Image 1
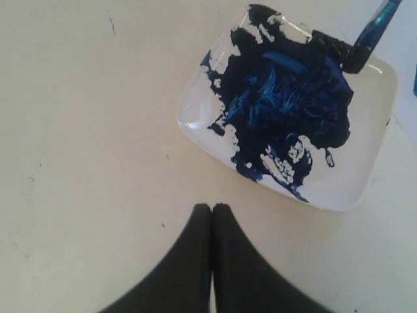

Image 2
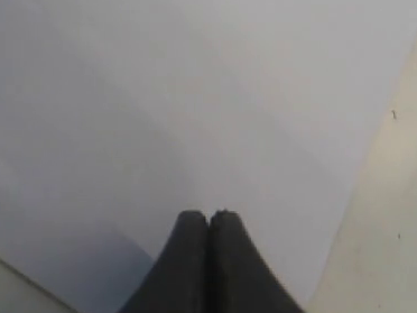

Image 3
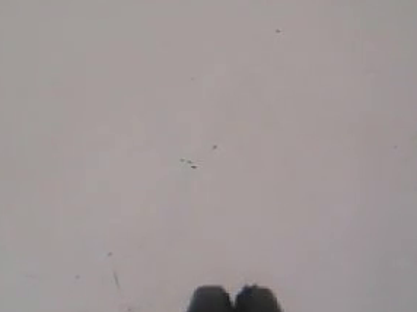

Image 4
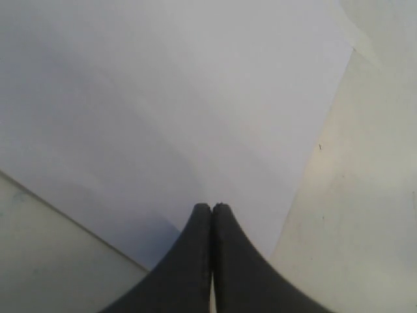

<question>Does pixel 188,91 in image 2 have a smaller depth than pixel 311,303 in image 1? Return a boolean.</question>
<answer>false</answer>
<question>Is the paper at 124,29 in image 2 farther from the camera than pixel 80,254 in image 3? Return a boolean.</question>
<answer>false</answer>
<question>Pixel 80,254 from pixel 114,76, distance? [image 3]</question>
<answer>85 mm</answer>
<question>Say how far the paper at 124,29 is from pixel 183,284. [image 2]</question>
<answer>86 mm</answer>
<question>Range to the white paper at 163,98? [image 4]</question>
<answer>154 mm</answer>
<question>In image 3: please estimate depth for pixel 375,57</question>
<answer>297 mm</answer>
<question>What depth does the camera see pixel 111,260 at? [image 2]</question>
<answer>139 mm</answer>
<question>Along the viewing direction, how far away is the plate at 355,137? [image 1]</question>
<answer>402 mm</answer>
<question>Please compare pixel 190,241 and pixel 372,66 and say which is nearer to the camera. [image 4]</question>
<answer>pixel 190,241</answer>
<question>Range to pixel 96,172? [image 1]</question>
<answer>356 mm</answer>
